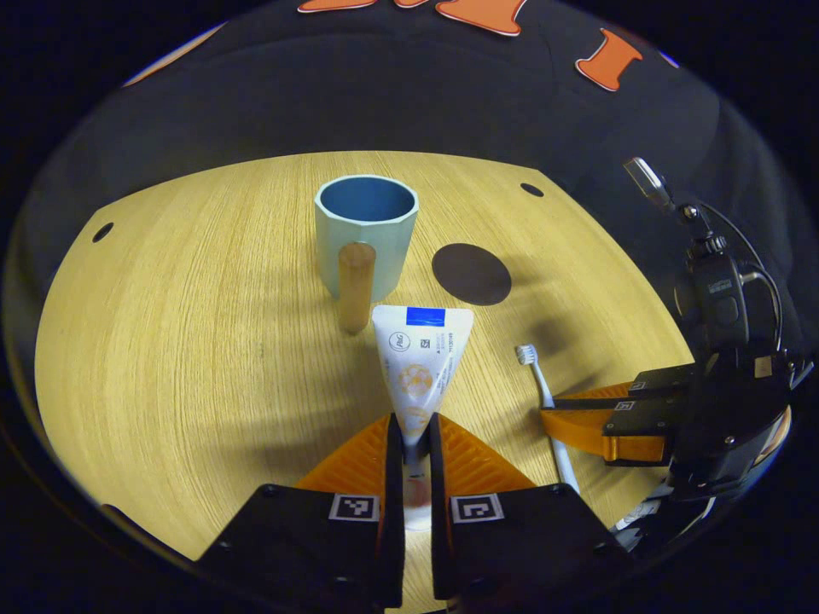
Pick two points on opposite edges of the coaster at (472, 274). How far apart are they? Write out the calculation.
Real span ≈ 10.2 cm
Edges: (434, 255), (509, 293)
Span in pixels = √((509 − 434)² + (293 − 255)²) = 84 px
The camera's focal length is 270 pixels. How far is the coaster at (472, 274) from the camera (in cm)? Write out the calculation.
Distance from the camera = focal length × real span ÷ span in pixels = 270 × 10.2 ÷ 84 = 32.8 cm
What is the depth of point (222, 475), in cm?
13.9
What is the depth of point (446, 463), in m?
0.10
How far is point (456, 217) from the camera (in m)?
0.38
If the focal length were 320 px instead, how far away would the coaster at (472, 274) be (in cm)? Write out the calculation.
Distance from the camera = focal length × real span ÷ span in pixels = 320 × 10.2 ÷ 84 = 38.9 cm
